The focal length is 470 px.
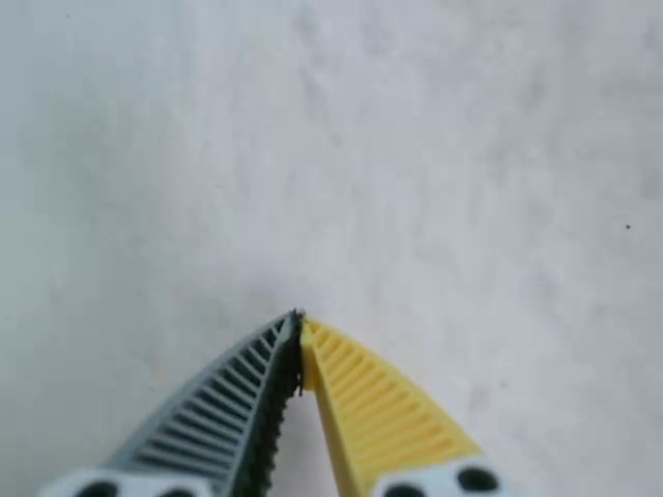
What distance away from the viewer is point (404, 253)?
0.151 meters

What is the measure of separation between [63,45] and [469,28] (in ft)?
0.529

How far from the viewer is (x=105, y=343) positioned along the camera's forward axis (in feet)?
0.537

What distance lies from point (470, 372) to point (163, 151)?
0.132 meters

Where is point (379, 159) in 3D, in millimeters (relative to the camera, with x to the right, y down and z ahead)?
(16, -31, 158)

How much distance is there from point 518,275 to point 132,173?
0.140 meters

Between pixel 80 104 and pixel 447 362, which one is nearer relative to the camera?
pixel 447 362

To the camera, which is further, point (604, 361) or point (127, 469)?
point (604, 361)

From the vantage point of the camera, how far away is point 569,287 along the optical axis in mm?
140

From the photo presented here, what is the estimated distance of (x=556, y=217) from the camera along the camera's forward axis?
0.144m

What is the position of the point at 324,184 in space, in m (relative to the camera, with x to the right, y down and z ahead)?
(-0.003, -0.023, 0.160)

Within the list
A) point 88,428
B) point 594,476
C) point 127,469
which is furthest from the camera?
point 88,428

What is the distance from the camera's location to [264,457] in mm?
90

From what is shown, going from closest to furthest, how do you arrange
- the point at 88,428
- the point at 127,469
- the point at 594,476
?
the point at 127,469
the point at 594,476
the point at 88,428

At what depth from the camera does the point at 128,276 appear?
16.7cm

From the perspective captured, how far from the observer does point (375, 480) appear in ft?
0.255

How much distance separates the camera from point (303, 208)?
0.160 metres

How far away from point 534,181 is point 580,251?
25 millimetres

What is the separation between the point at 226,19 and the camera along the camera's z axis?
18.1 cm

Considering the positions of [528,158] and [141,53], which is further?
[141,53]

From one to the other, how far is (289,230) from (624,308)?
0.105m

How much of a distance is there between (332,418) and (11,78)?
0.197 m

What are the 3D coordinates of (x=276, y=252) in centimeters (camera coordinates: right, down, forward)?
(-2.0, 0.1, 15.9)
